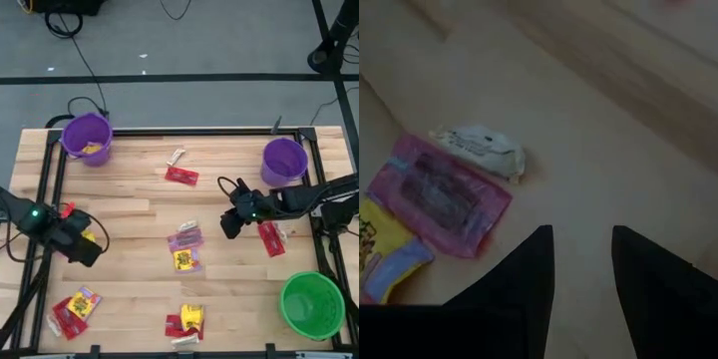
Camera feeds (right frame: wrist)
(1) To point the jaws dead-on at the yellow wrapper at (368, 253), how much should they move horizontally and vertically in the gripper's own frame (metres)? Answer in JSON. Count right and up as positive.
Solution: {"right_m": -0.132, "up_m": -0.061}
(2) Which way should I jog the tool to line it up with the pink flat packet at (438, 203), left or right? Answer in JSON.
Solution: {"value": "left"}
(3) If we only count the gripper's forward direction, how far is the yellow wrapper at (368, 253) from the fingertips (metres)? Answer in JSON.
Solution: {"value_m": 0.084}
(4) How much more forward travel do the fingers need to be level with the pink flat packet at (438, 203) (metres)? Answer in JSON.
Solution: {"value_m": 0.103}
